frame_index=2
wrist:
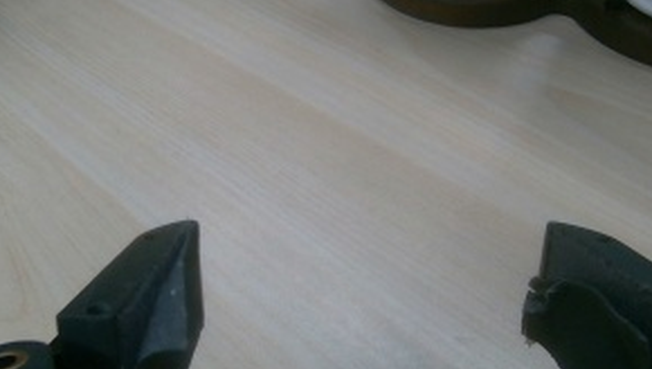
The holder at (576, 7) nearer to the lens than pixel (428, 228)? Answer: no
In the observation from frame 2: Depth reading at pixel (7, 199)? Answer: 180 mm
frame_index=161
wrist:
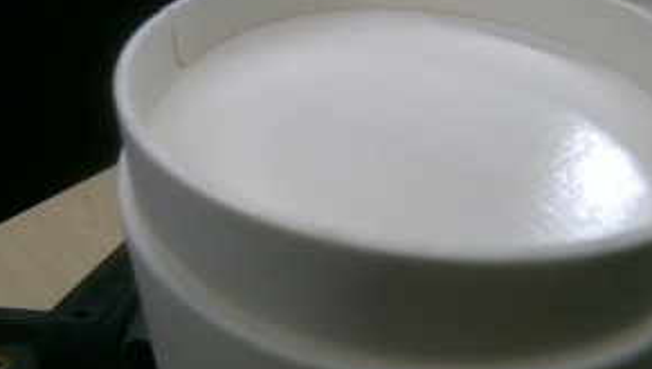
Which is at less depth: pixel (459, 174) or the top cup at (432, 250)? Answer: the top cup at (432, 250)
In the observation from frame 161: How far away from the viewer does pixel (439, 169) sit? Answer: 68 mm
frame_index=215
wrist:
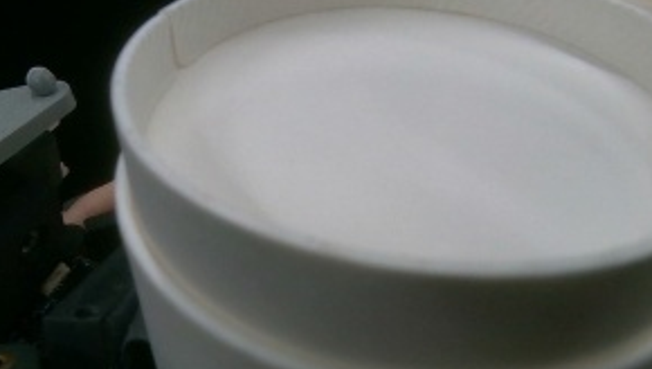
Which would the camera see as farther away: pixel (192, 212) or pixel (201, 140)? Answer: pixel (201, 140)
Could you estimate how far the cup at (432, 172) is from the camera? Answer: 71 mm
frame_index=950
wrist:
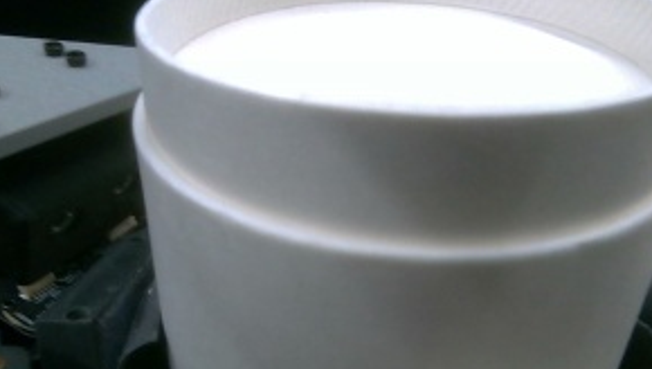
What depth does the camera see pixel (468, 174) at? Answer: 43 mm
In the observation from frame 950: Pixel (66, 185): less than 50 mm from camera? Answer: no
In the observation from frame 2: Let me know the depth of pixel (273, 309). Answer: 145 mm
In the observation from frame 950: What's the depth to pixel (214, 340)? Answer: 58 mm
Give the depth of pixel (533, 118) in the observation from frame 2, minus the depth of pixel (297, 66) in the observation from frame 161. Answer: 106 mm
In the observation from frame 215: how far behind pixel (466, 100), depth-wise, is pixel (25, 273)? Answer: 33 mm
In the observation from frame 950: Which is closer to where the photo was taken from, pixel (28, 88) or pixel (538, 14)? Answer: pixel (538, 14)
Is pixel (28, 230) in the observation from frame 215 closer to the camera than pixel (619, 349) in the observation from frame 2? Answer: no
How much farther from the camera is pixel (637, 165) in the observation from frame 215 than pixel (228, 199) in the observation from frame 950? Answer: 21 mm
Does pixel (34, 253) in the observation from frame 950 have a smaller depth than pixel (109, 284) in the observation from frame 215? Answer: no
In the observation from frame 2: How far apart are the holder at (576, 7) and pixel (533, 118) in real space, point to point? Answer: 71 mm
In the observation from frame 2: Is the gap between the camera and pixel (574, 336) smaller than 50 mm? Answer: no
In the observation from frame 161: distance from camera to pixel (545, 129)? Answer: 75 mm
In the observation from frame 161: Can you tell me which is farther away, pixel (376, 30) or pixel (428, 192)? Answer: pixel (376, 30)
